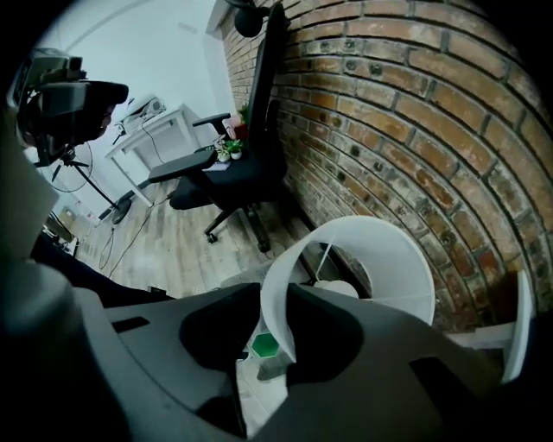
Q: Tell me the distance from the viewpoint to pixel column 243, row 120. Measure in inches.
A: approx. 29.6 in
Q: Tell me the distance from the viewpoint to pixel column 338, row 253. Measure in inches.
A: approx. 26.8 in
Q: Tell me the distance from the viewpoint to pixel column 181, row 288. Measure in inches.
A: approx. 28.9 in
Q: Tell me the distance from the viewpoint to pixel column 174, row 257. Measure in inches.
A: approx. 33.7 in
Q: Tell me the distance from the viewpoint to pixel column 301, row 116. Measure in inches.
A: approx. 18.4 in
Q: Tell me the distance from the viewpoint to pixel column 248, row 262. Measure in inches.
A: approx. 32.3 in
